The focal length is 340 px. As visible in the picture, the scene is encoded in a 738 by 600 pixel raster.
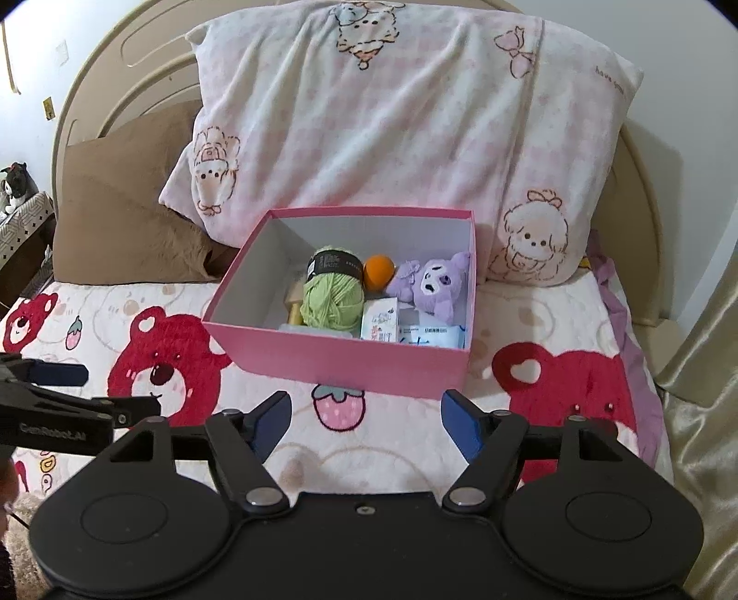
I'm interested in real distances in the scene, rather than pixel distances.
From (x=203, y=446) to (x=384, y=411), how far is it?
30.7 cm

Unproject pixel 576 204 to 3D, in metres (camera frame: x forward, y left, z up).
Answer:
(0.370, -0.275, 0.152)

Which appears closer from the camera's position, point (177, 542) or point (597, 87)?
point (177, 542)

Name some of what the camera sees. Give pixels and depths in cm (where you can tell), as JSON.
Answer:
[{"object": "orange ball", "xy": [379, 273], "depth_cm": 44.7}, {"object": "green yarn ball", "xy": [332, 299], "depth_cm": 40.1}, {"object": "curved headboard", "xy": [115, 60]}, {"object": "gold curtain", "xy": [700, 369]}, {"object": "brown pillow", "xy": [124, 212], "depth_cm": 52.2}, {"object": "purple plush toy", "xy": [434, 281], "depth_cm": 42.7}]

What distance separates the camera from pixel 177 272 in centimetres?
53.1

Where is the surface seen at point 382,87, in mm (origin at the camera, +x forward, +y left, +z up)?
(363, -21, 296)

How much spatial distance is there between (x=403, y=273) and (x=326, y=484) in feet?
0.911

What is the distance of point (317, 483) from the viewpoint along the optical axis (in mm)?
325

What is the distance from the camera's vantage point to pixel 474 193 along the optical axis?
0.408 m

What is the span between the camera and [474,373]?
386 mm

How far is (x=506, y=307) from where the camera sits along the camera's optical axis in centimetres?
43.8

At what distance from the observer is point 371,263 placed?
451mm

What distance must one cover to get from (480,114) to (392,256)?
0.236m

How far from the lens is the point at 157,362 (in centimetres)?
45.3

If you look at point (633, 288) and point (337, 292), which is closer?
point (337, 292)

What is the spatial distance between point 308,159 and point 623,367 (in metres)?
0.500

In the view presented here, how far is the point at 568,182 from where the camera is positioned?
360 mm
